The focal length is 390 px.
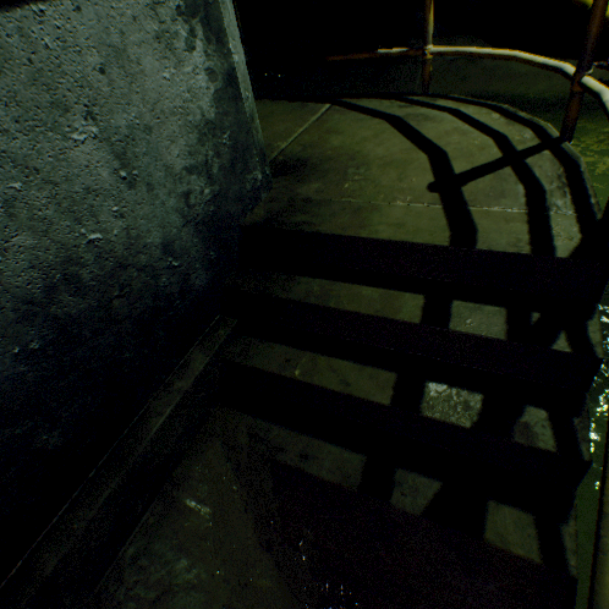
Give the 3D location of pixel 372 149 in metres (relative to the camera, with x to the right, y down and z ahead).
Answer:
(0.38, -0.87, 2.15)

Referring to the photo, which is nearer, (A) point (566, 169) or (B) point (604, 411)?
(A) point (566, 169)

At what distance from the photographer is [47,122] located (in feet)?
3.19

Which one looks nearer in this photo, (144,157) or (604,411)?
(144,157)

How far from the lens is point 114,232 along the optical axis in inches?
47.6

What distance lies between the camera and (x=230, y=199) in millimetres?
1699

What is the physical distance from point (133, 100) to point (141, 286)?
0.59 metres

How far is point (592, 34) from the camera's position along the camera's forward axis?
1.56 meters

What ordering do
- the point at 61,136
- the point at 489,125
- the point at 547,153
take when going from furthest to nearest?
the point at 489,125 > the point at 547,153 > the point at 61,136

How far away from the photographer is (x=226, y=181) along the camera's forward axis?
5.43 ft

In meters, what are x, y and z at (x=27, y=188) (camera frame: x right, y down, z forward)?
(-0.69, -0.29, 0.96)

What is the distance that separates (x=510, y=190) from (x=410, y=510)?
129 centimetres

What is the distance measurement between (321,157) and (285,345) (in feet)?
3.82

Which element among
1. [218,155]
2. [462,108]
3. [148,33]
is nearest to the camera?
[148,33]

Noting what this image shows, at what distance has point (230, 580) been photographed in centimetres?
135

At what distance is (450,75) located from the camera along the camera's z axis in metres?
4.99

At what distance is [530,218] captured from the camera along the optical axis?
4.77ft

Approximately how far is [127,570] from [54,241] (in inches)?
42.0

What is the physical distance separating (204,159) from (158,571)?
1456mm

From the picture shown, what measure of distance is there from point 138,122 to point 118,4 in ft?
1.01

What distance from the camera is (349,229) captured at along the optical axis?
5.27ft

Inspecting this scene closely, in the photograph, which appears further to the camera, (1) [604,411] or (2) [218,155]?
(1) [604,411]

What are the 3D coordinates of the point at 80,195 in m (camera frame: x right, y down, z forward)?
(-0.63, -0.31, 1.09)
